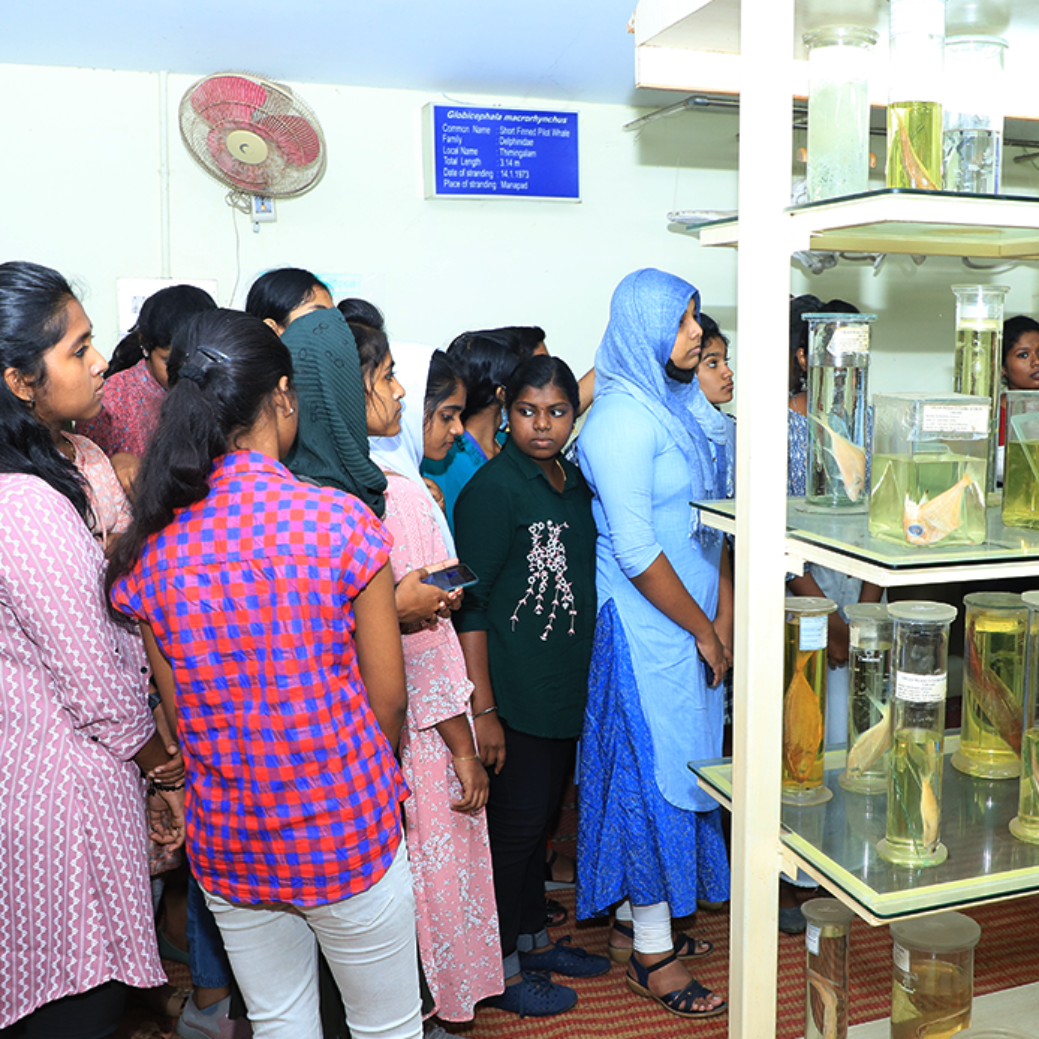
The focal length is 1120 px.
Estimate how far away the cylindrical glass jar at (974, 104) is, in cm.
134.9
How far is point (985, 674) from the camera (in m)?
1.675
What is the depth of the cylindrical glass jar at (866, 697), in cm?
160.6
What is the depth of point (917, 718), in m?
1.475
